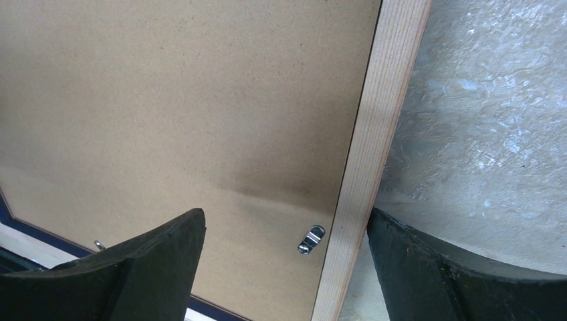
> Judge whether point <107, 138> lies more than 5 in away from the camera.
yes
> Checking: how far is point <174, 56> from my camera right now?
about 5.8 in
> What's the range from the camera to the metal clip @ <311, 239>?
about 6.5 in
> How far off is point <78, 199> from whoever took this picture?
about 9.3 in
